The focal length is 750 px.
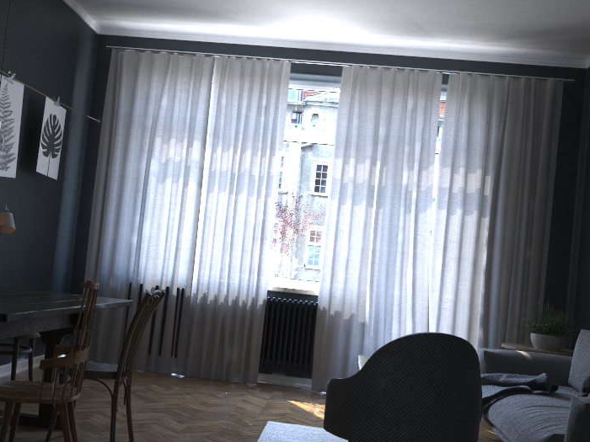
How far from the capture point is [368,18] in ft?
19.2

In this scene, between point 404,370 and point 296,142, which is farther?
point 296,142

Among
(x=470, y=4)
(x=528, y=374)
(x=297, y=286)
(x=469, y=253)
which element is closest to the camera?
(x=528, y=374)

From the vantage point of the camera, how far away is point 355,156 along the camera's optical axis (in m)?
6.35

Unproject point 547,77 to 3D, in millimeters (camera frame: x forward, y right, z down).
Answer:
(6268, 2084, -1183)

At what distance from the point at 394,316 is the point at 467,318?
60cm

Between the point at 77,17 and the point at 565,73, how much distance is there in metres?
4.16

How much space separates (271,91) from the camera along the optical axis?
6.46 meters

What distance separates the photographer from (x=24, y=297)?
357 centimetres

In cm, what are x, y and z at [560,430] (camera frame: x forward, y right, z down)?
(331, 117, 92)

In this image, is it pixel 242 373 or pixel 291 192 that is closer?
pixel 242 373

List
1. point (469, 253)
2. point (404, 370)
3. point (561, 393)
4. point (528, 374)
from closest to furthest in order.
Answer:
1. point (404, 370)
2. point (561, 393)
3. point (528, 374)
4. point (469, 253)

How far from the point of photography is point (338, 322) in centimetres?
625

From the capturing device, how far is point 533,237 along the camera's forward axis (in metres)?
6.16

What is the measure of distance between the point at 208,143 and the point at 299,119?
0.90 m

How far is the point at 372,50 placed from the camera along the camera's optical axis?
21.5ft

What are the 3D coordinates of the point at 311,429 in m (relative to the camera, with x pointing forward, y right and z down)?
(4.68, 0.10, 1.31)

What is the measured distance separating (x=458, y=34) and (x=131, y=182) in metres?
2.99

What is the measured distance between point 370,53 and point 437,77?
2.13 ft

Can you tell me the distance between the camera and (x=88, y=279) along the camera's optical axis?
6.42m

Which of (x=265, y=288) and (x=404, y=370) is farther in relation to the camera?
(x=265, y=288)

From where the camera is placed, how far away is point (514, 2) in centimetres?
528

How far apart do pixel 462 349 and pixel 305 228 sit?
397 centimetres
